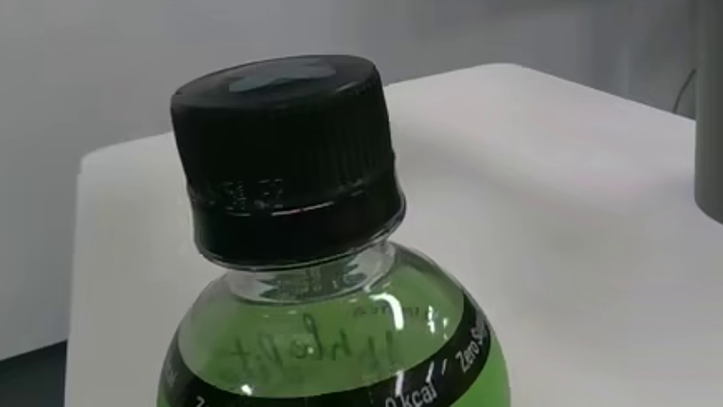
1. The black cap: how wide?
The black cap is roughly 1.1 inches across.
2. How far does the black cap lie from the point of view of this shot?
From the lens, the black cap is about 3.3 inches away.
